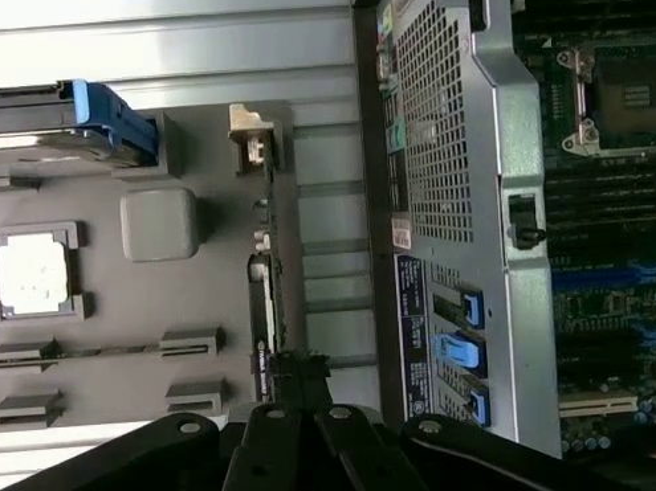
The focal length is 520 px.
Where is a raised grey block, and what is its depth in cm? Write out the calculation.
Location: (159, 223)
Opposite edges: (121, 227), (196, 221)
Span in pixels = √((196 - 121)² + (227 - 221)²) = 75 px
Physical span ≈ 3.0 cm
Distance from the camera = focal length × physical span / span in pixels = 520 × 3.0 / 75 = 20.8 cm
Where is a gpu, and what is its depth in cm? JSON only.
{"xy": [264, 254], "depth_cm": 28.3}
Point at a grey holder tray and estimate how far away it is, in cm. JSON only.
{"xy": [206, 282], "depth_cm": 34.9}
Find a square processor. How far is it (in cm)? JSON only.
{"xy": [36, 271], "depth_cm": 33.0}
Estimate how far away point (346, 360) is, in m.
0.36
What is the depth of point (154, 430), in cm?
10.0
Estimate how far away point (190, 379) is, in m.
0.35
